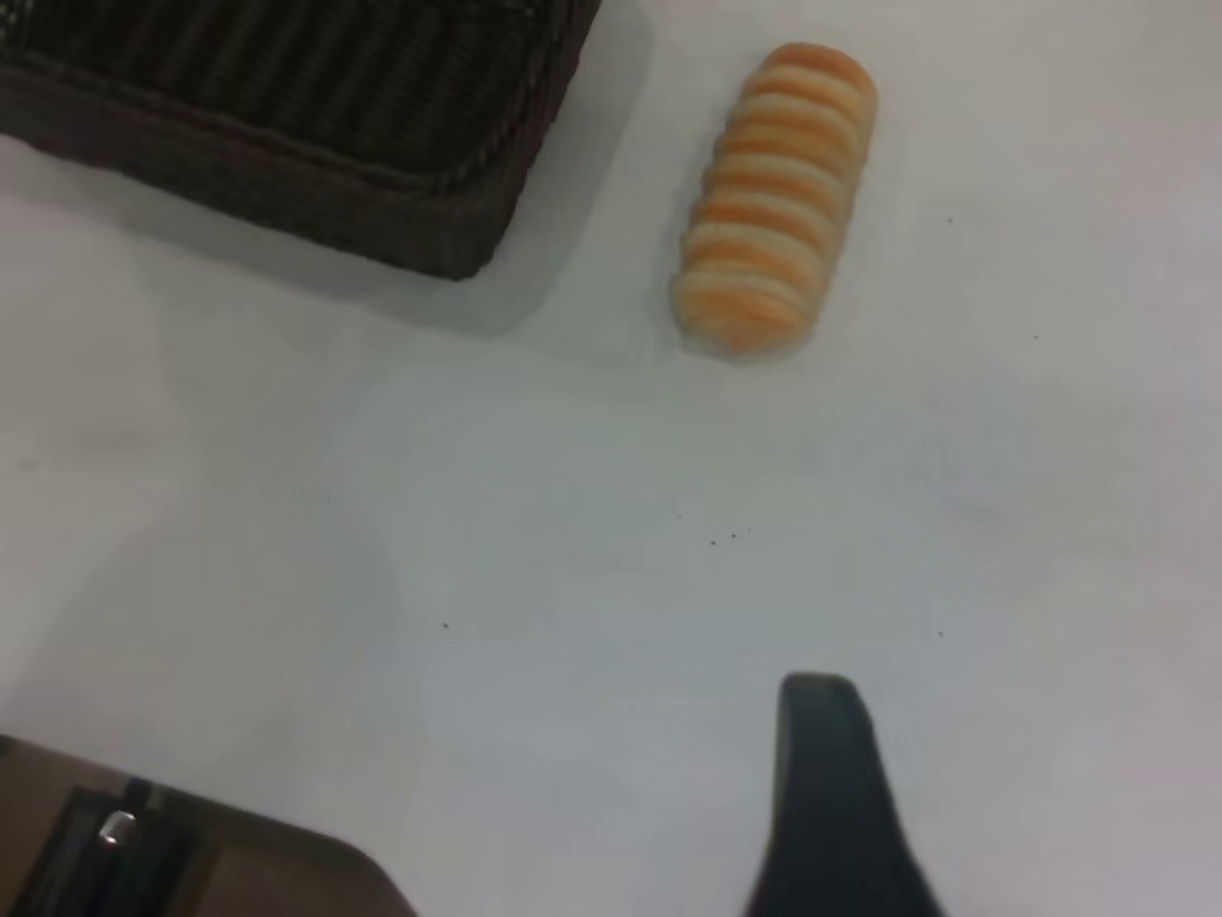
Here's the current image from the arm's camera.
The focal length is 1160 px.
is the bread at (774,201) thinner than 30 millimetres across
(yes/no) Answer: no
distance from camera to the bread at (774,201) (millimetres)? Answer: 473 millimetres
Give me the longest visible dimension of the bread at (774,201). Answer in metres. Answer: 0.135 metres
